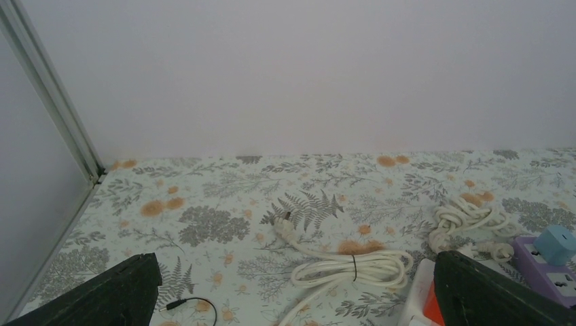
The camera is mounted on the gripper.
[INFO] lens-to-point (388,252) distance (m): 0.43
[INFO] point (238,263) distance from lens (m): 0.46
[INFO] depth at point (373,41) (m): 0.52
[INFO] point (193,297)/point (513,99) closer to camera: point (193,297)
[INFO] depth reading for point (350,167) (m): 0.65
